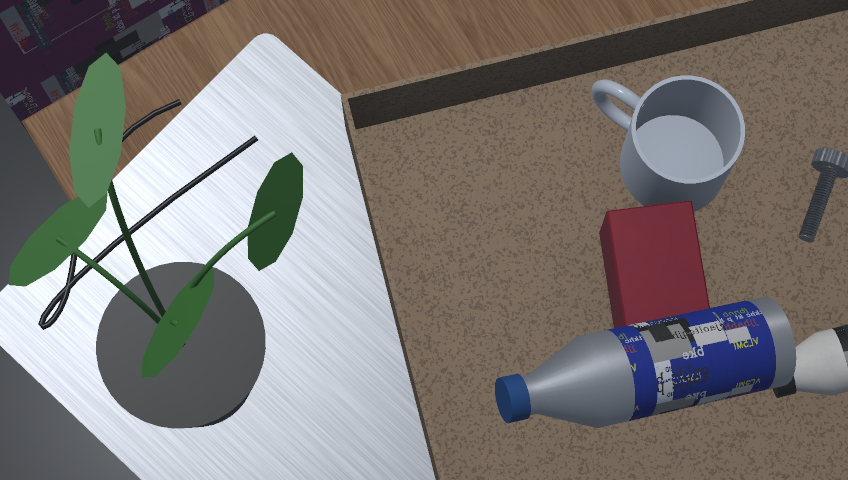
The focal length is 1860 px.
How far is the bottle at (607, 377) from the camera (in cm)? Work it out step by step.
Actual span ≈ 20.1 cm
Endpoints: (497, 402), (793, 336)
Span in pixels = √((793 - 497)² + (402 - 336)²) = 303 px
Distance = focal length × actual span / span in pixels = 1860 × 20.1 / 303 = 123.4 cm
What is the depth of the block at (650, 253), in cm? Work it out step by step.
Actual span ≈ 7.8 cm
Endpoints: (643, 206), (661, 317)
Span in pixels = √((661 - 643)² + (317 - 206)²) = 112 px
Distance = focal length × actual span / span in pixels = 1860 × 7.8 / 112 = 129.5 cm
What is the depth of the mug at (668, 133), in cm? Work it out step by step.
Actual span ≈ 8.6 cm
Endpoints: (666, 79), (672, 202)
Span in pixels = √((672 - 666)² + (202 - 79)²) = 123 px
Distance = focal length × actual span / span in pixels = 1860 × 8.6 / 123 = 130.0 cm
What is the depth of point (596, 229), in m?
1.34
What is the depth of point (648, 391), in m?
1.19
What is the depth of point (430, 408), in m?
1.31
